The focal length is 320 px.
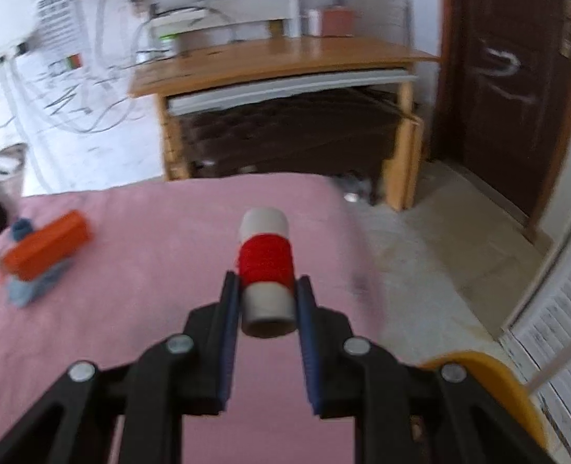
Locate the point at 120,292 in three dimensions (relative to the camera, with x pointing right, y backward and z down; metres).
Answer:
(-0.134, -0.235, 0.052)

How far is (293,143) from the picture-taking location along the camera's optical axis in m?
1.077

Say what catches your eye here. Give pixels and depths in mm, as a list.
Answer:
- orange box [47,245]: 234 mm

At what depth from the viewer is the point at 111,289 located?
0.237 m

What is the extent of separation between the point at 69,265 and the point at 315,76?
97.5 centimetres

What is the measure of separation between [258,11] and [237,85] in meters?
0.678

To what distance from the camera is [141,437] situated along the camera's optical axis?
49 mm

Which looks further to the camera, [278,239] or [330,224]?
[330,224]

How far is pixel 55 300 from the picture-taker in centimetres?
22.5

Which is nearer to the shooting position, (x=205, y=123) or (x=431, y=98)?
(x=205, y=123)

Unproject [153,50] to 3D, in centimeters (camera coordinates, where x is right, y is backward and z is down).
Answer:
(-59.5, -120.8, -82.4)

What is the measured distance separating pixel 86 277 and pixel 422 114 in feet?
6.702

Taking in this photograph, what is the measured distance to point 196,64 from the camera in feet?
3.310

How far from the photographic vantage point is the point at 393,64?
1.061 m

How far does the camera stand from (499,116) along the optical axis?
1.323 metres

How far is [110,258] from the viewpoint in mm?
266

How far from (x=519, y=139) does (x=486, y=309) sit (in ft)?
2.882

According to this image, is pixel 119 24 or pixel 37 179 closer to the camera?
pixel 119 24
